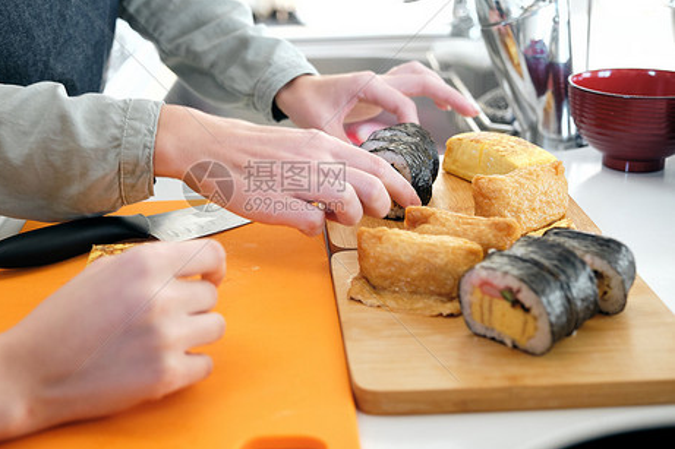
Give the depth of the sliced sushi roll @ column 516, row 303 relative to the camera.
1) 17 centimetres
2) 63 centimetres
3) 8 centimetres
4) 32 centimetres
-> 2
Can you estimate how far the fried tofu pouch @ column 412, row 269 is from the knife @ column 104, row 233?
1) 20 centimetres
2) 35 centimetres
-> 1
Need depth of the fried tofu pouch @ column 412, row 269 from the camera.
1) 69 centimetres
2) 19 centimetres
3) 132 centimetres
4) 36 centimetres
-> 1
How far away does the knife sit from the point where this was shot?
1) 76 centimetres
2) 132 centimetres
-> 1
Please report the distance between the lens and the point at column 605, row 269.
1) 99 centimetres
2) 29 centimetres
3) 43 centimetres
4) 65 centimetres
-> 4
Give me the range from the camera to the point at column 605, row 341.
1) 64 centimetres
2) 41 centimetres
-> 1
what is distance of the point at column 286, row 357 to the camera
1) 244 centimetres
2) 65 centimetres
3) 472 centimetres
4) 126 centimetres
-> 2
